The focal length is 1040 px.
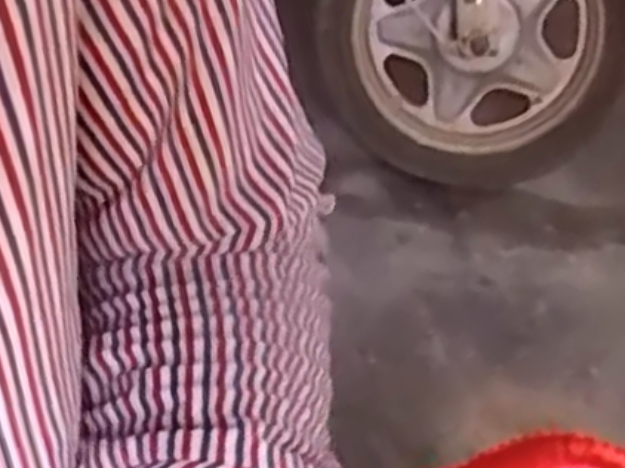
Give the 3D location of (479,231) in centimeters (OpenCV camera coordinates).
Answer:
(21.1, -0.2, 132.2)

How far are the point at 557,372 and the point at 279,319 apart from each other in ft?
2.965

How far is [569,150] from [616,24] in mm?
172

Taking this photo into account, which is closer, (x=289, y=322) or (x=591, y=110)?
(x=289, y=322)

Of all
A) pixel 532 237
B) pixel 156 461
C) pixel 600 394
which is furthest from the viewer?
pixel 532 237

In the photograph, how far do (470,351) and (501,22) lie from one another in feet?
1.442

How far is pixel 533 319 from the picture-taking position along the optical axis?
3.983 feet

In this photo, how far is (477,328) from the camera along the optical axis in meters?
1.170

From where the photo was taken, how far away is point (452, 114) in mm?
1401

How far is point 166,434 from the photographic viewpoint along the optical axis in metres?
0.264

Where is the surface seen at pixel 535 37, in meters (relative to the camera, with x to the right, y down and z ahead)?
(0.291, -0.255, 1.370)

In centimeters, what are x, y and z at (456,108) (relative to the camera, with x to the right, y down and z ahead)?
(19.3, -16.6, 139.6)

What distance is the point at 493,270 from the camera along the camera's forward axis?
1266 mm

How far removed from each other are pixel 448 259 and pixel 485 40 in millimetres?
273

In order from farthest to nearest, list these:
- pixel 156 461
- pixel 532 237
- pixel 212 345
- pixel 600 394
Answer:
1. pixel 532 237
2. pixel 600 394
3. pixel 212 345
4. pixel 156 461

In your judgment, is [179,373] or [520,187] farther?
[520,187]

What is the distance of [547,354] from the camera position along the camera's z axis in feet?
3.852

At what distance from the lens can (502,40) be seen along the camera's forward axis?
4.319ft

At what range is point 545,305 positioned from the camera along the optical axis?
1210 millimetres

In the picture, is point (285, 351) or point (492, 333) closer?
point (285, 351)

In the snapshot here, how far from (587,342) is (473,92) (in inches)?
15.50

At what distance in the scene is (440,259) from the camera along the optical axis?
51.05 inches

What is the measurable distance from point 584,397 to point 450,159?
0.434 meters
